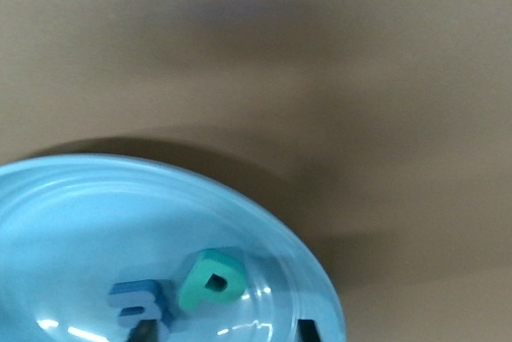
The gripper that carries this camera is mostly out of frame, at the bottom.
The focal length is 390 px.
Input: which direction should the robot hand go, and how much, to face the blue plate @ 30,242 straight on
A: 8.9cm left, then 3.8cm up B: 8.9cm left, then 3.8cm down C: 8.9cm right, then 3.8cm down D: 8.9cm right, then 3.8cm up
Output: A
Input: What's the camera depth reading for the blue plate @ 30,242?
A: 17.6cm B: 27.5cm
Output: A
